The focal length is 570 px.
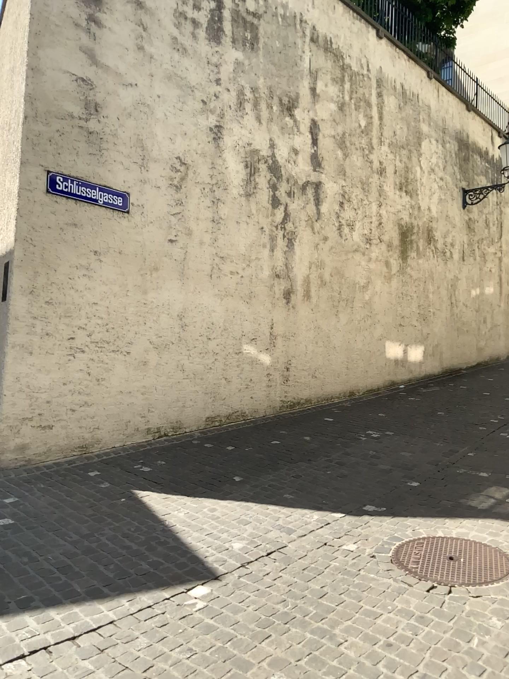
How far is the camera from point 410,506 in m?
4.48

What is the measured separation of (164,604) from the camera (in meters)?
2.96

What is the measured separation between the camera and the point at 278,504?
4.58 metres

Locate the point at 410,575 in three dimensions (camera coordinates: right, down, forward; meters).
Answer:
(0.91, 1.39, 3.30)

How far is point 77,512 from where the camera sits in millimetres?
4105

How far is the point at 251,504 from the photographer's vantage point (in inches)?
179

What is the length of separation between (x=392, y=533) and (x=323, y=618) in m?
1.30

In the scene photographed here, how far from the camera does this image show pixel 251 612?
9.45 ft

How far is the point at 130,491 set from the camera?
4.58m

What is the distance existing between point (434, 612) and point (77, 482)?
3.03 meters

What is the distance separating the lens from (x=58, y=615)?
9.30 feet

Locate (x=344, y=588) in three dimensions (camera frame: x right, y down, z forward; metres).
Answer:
(0.49, 1.39, 3.13)

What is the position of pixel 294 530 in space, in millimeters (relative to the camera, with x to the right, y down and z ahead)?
(275, 1372, 4023)

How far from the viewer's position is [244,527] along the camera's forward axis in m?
4.05
